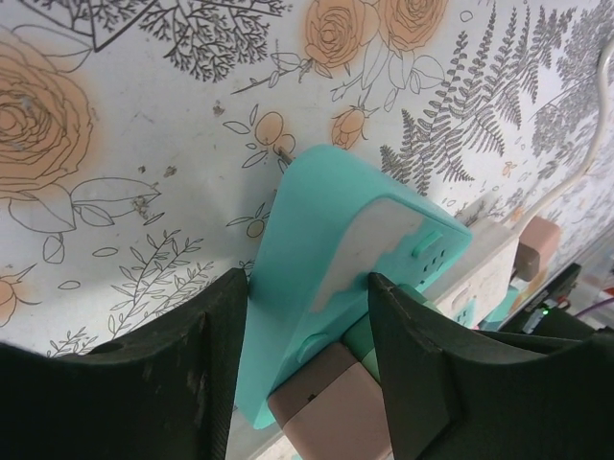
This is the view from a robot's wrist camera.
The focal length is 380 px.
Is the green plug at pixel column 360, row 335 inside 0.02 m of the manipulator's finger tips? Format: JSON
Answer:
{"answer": false}
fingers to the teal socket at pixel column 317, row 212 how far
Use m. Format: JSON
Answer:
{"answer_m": 0.04}
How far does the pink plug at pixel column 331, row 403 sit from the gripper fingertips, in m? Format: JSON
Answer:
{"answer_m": 0.05}
